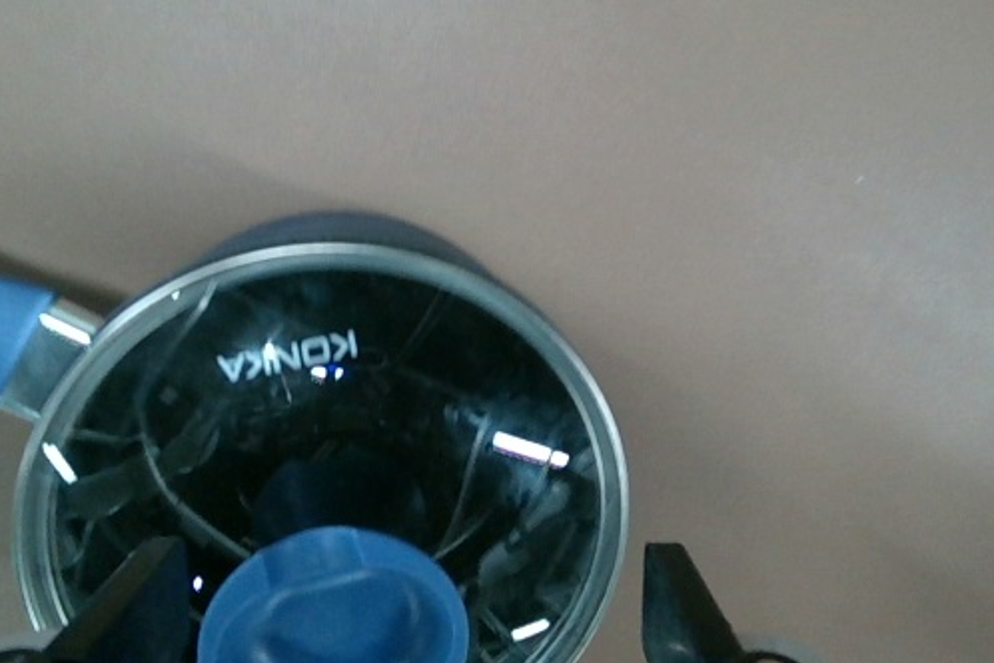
[request] Is the separation between the blue knob near (336, 632) and the tool tip below 0.086m? (yes/no)
[reply] Yes.
